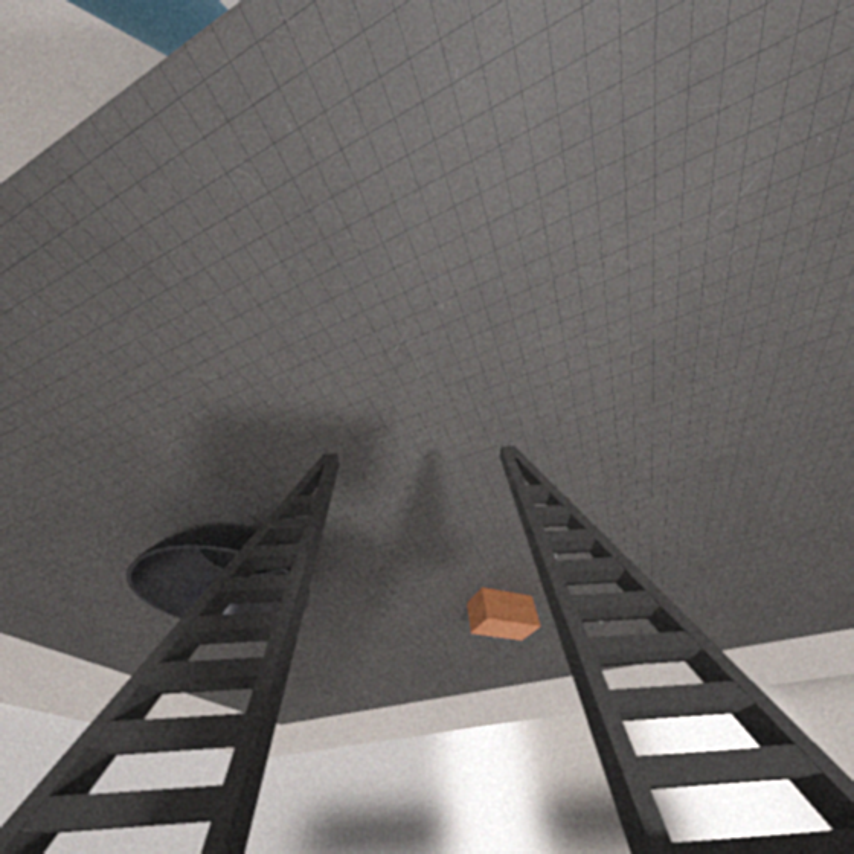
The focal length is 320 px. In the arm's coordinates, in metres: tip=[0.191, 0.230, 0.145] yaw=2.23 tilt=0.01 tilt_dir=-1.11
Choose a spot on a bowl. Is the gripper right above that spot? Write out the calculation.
Bowl: at (192, 569)
Where the gripper would land: (417, 355)
Error right in the picture ~ -0.195 m
Error up in the picture ~ -0.180 m
Picture right, in the arm's axes = (cos(yaw), sin(yaw)) = (cos(2.23), sin(2.23)) = (-0.612, 0.790)
Picture up, in the arm's axes = (-sin(yaw), cos(yaw)) = (-0.790, -0.612)
Move = error right * picture right + error up * picture up = -0.195 * (-0.612, 0.790) + (-0.180) * (-0.790, -0.612) = (0.262, -0.044) m
New position = tip + move = (0.191, 0.230) + (0.262, -0.044) = (0.453, 0.186) m
Distance to move = sqrt(0.262**2 + (-0.044)**2) = 0.266 m
Lined up (within 0.02 m)? 0.266 >= 0.02, so no
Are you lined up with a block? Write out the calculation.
Block: at (502, 613)
Where the gripper would land: (417, 355)
Error right in the picture ~ 0.073 m
Error up in the picture ~ -0.259 m
Picture right, in the arm's axes = (cos(yaw), sin(yaw)) = (cos(2.23), sin(2.23)) = (-0.612, 0.790)
Picture up, in the arm's axes = (-sin(yaw), cos(yaw)) = (-0.790, -0.612)
Move = error right * picture right + error up * picture up = 0.073 * (-0.612, 0.790) + (-0.259) * (-0.790, -0.612) = (0.160, 0.216) m
New position = tip + move = (0.191, 0.230) + (0.160, 0.216) = (0.351, 0.446) m
Distance to move = sqrt(0.160**2 + 0.216**2) = 0.269 m
Lined up (within 0.02 m)? 0.269 >= 0.02, so no
